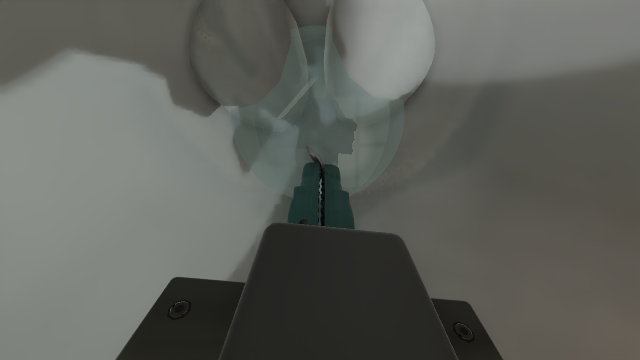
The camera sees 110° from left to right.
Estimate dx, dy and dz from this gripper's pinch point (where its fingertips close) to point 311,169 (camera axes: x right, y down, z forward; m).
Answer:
(-0.006, -0.002, -0.017)

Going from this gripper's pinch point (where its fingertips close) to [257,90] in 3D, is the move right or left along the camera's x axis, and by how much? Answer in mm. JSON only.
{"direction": "left", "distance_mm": 39}

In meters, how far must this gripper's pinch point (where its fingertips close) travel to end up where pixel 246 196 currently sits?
0.060

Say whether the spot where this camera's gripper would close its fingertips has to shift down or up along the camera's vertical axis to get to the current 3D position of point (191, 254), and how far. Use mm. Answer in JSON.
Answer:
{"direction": "down", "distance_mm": 50}

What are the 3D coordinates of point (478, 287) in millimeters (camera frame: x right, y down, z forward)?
(86, 59, 124)

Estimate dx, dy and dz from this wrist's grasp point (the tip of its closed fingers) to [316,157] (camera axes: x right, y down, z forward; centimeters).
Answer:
(-0.3, -1.1, -0.9)

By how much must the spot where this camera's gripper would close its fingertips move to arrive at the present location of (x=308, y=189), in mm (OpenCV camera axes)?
(-7, 10, -41)

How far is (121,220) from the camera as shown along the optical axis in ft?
0.356

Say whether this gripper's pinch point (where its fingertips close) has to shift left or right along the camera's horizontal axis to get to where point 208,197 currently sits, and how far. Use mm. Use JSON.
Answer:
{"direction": "left", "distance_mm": 74}

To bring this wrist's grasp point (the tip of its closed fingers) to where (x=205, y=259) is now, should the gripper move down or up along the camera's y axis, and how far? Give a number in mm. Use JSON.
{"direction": "down", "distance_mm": 56}

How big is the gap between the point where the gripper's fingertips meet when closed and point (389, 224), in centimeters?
6.5

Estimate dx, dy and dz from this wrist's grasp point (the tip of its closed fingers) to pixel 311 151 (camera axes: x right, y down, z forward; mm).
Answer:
(-7, -15, -9)

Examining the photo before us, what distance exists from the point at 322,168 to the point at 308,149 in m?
0.017

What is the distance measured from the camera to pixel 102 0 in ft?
0.225

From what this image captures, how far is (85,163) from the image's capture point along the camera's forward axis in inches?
3.58

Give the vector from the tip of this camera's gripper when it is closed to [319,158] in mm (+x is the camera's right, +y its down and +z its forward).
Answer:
(-1, -11, -7)

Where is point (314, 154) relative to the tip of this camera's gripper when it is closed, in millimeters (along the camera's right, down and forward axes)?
(-4, -13, -9)

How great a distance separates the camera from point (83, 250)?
0.318 ft
